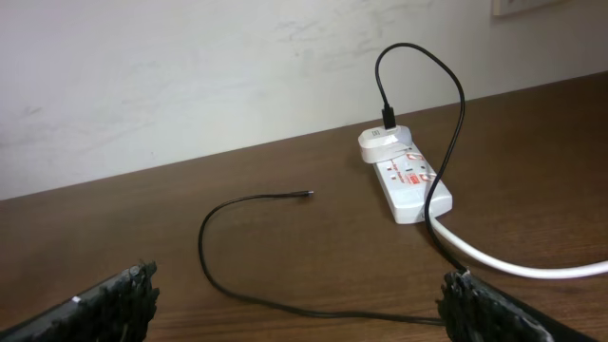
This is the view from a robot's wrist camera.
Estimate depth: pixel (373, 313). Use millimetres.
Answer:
roughly 260 millimetres
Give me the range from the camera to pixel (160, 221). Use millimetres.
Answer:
roughly 468 millimetres
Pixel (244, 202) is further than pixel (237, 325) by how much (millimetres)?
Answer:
roughly 177 millimetres
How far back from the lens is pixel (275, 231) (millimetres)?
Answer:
roughly 384 millimetres
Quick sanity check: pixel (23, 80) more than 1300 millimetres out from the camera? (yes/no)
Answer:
no
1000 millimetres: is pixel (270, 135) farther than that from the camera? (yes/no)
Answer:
no
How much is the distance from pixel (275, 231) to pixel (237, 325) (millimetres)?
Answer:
roughly 125 millimetres
